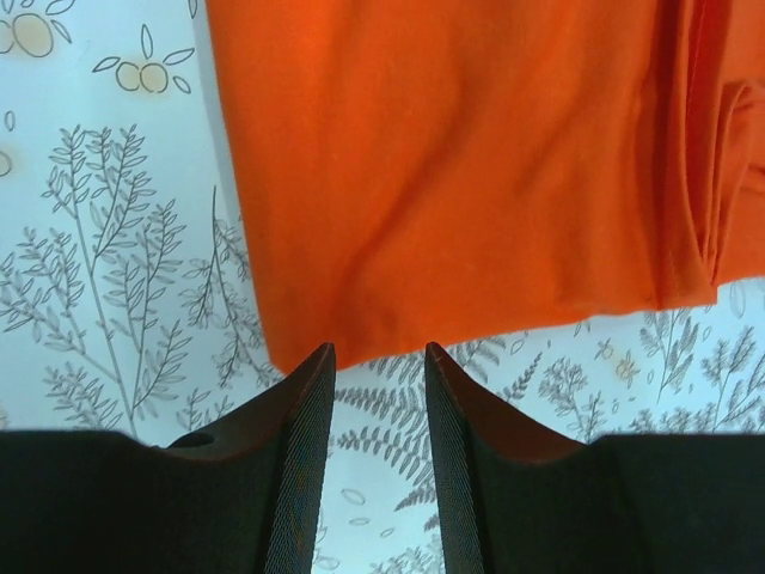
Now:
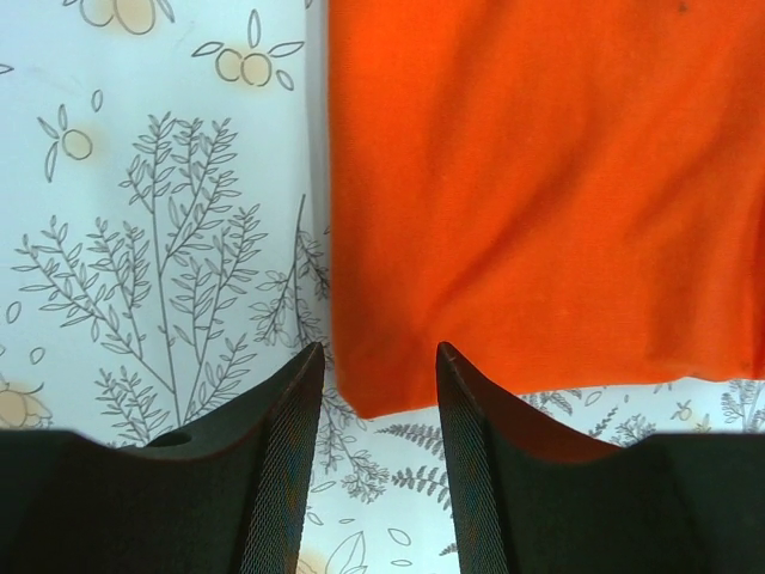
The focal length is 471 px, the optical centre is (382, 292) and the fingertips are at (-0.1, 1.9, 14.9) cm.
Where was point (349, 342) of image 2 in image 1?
[274, 317]
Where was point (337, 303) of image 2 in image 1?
[258, 282]
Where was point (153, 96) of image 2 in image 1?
[62, 111]
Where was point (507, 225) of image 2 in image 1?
[402, 193]
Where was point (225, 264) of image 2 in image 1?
[150, 258]
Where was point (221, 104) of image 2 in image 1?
[126, 112]
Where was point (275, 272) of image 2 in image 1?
[198, 259]
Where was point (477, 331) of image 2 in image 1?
[390, 293]
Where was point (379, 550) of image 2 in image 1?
[336, 511]
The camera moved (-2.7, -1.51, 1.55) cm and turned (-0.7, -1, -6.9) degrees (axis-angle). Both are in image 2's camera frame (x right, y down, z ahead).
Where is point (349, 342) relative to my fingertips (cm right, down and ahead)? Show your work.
Same point in image 1: (274, 317)
Lens distortion: small
Corrected for the turn = (274, 317) rotated by (0.7, 1, 6.9) degrees = (281, 299)
Parallax in x = 281 - 349 = -68 px
Pixels from centre = 281 - 382 = -101 px
Depth = (focal length * move right - pixels from centre * move ahead) / parallax = (471 * (-2.7) - (-101) * 1.55) / (-68) = (-1271.7 - (-156.55)) / (-68) = -1115.15 / (-68) = 16.4 cm
Right of the camera = (x - centre x) * depth / focal length = (349 - 382) * 16.4 / 471 = -1.1 cm
Down from the camera = (y - centre y) * depth / focal length = (342 - 292) * 16.4 / 471 = 1.7 cm
From the fingertips = (right, down, depth) - fingertips = (-1.1, 1.7, 16.4) - (-0.1, 1.9, 14.9) = (-1.0, -0.2, 1.5) cm
Between the fingers? maybe
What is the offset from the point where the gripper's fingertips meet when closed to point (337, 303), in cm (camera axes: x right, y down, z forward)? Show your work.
Same point in image 1: (258, 282)
Lens distortion: small
Corrected for the turn = (258, 282) rotated by (0.7, 1, 6.9) degrees = (269, 262)
Parallax in x = 269 - 337 = -68 px
Pixels from centre = 269 - 382 = -113 px
Depth = (focal length * move right - pixels from centre * move ahead) / parallax = (471 * (-2.7) - (-113) * 1.55) / (-68) = (-1271.7 - (-175.15)) / (-68) = -1096.55 / (-68) = 16.1 cm
Right of the camera = (x - centre x) * depth / focal length = (337 - 382) * 16.1 / 471 = -1.5 cm
Down from the camera = (y - centre y) * depth / focal length = (303 - 292) * 16.1 / 471 = 0.4 cm
From the fingertips = (right, down, depth) - fingertips = (-1.5, 0.4, 16.1) - (-0.1, 1.9, 14.9) = (-1.4, -1.5, 1.2) cm
Between the fingers? no
